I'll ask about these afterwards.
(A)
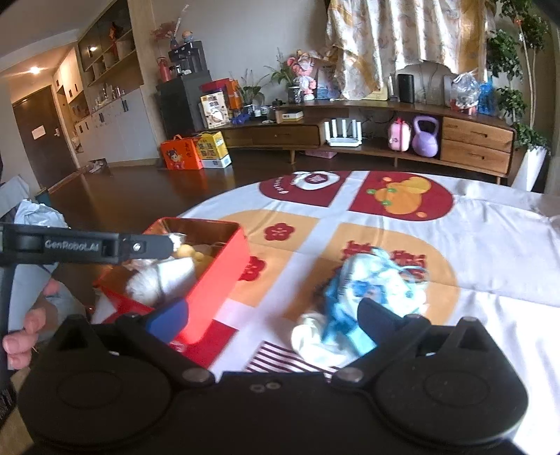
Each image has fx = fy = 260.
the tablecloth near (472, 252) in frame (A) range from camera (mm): 329
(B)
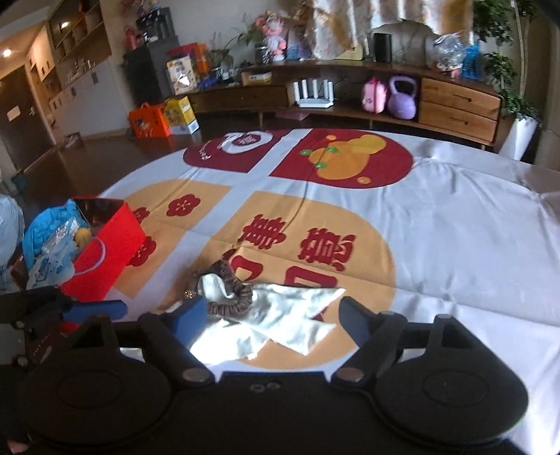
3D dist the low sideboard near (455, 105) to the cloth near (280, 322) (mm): 1537
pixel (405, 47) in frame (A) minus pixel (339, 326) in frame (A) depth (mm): 933
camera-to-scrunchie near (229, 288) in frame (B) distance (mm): 235
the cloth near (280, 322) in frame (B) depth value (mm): 213
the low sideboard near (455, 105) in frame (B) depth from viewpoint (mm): 1047
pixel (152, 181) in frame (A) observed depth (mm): 2337
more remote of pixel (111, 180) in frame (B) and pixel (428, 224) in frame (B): pixel (111, 180) in frame (B)
